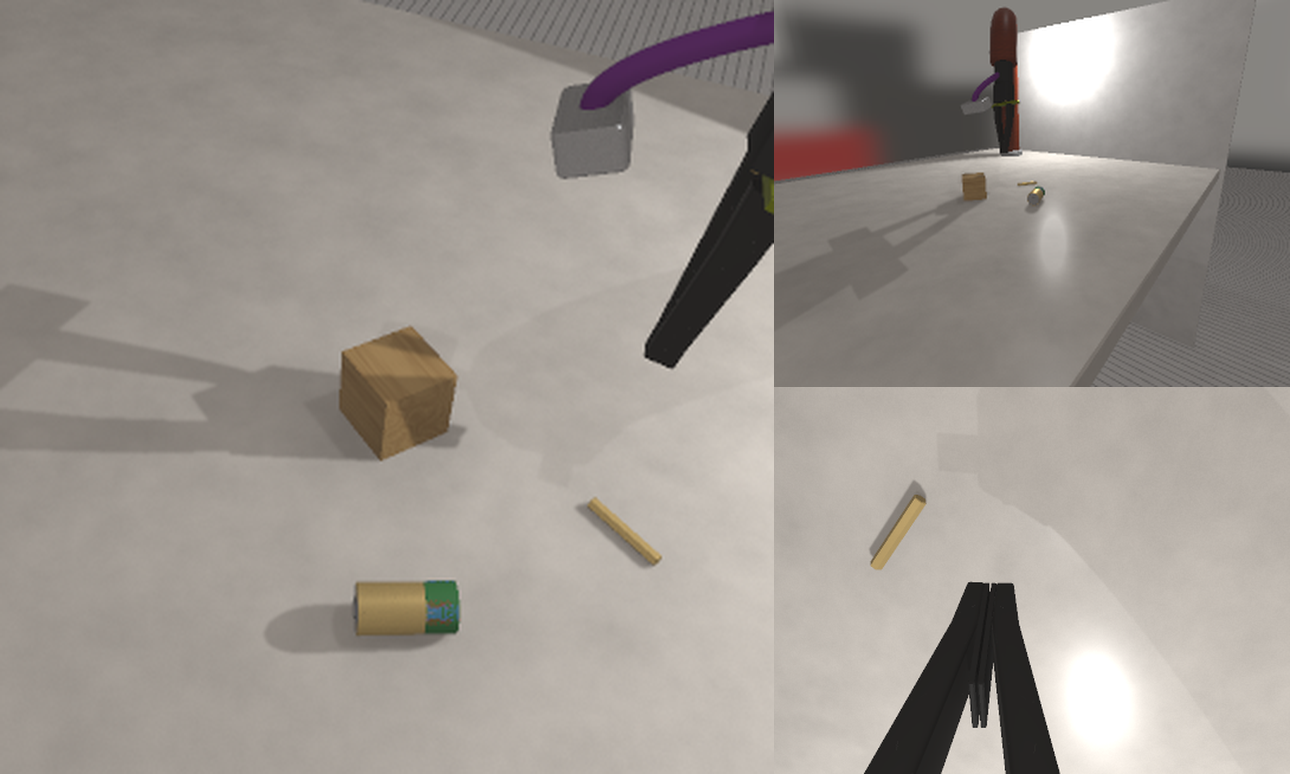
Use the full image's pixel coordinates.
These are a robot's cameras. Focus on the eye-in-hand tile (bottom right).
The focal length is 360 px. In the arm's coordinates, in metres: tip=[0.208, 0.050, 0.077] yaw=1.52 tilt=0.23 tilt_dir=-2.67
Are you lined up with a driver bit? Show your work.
Driver bit: at (898, 531)
Going straight down, the gripper lands at: (1021, 530)
Offset right in the picture ≈ -0.064 m
Offset up in the picture ≈ -0.002 m
Picture right, in the arm's axes = (cos(yaw), sin(yaw)) = (cos(1.52), sin(1.52)) = (0.051, 0.999)
Picture up, in the arm's axes = (-sin(yaw), cos(yaw)) = (-0.999, 0.051)
Move = offset right · picture right + offset up · picture up = -0.064 · (0.051, 0.999) + (-0.002) · (-0.999, 0.051) = (-0.001, -0.064) m
Target = tip + move = (0.208, 0.050) + (-0.001, -0.064) = (0.207, -0.014) m
Length of the move = √((-0.001)² + (-0.064)²) = 0.064 m
Lined up (within 0.02 m)? 0.064 ≥ 0.02, so no
